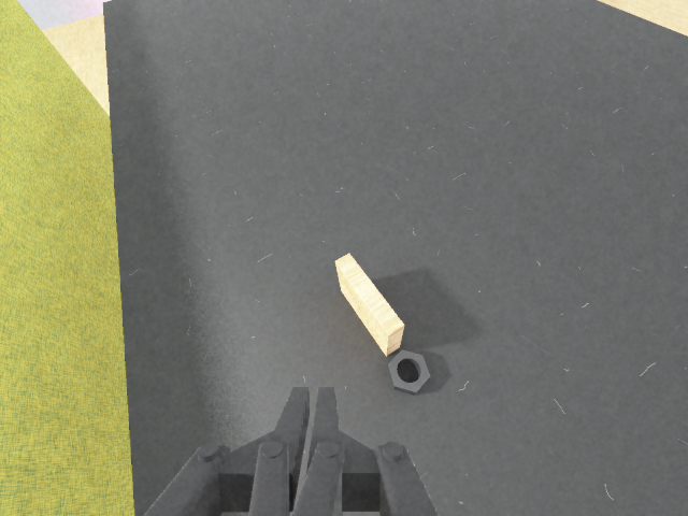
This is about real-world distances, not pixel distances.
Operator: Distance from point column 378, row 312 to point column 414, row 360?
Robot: 75 mm.
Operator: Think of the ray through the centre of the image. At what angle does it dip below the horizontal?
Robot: 58°.
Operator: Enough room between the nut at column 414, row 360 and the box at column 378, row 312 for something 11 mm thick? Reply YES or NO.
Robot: NO.
